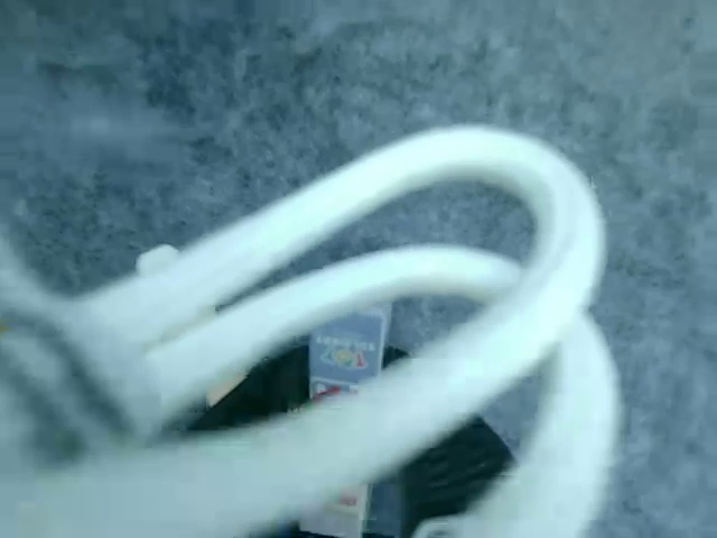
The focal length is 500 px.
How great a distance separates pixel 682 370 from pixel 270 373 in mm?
99

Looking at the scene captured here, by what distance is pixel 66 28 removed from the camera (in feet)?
0.357

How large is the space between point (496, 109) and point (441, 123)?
0.012 metres

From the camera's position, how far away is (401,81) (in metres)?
0.108

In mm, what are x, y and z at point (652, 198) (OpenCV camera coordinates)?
(62, -16, 113)

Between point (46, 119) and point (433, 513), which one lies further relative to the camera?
point (46, 119)

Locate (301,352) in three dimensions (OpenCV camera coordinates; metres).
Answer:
(-0.016, 0.020, 0.119)

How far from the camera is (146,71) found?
0.111 m

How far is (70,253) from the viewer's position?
12.4 cm

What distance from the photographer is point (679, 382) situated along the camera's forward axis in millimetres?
125

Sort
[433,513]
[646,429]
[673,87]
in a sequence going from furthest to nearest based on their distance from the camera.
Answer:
[646,429] → [673,87] → [433,513]

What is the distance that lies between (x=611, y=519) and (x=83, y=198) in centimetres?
15.8

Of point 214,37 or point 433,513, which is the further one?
point 214,37

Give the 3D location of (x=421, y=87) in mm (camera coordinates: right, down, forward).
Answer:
(11, -39, 109)

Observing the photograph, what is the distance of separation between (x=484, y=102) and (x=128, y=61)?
7.8cm

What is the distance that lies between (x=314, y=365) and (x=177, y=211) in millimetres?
49

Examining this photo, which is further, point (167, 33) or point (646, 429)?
point (646, 429)

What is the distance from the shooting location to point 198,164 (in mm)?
116

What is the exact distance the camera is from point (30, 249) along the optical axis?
0.124 meters

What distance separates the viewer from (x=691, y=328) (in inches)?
4.75

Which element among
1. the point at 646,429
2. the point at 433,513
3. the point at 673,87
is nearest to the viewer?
the point at 433,513

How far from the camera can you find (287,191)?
116 mm

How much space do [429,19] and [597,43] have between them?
3.5cm
